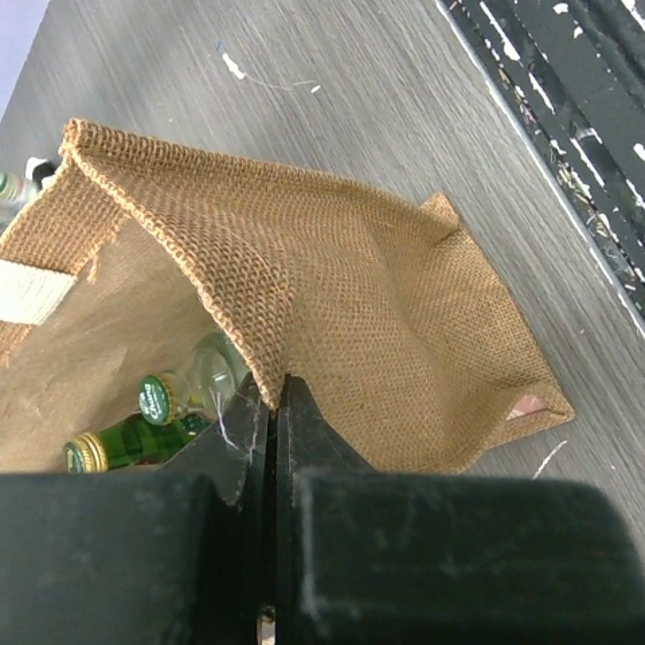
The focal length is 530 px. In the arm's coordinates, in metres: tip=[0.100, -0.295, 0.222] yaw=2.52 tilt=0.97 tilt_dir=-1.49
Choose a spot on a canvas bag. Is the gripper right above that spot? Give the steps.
Canvas bag: pixel (387, 309)
Where the gripper would land: (335, 364)
Offset right in the picture ≈ -0.009 m, ignoring height (the point only appears right of the landing spot because of the viewpoint)
Offset up in the picture ≈ 0.011 m
Picture right, in the arm's axes = (cos(yaw), sin(yaw)) = (cos(2.52), sin(2.52)) = (-0.813, 0.582)
Picture up, in the arm's axes = (-sin(yaw), cos(yaw)) = (-0.582, -0.813)
Move = offset right * picture right + offset up * picture up = -0.009 * (-0.813, 0.582) + 0.011 * (-0.582, -0.813) = (0.001, -0.014) m
Goal = tip + move = (0.100, -0.295) + (0.001, -0.014) = (0.101, -0.309) m
Length of the move = sqrt(0.001^2 + (-0.014)^2) = 0.014 m
Lined up (within 0.02 m)? 0.014 < 0.02, so yes
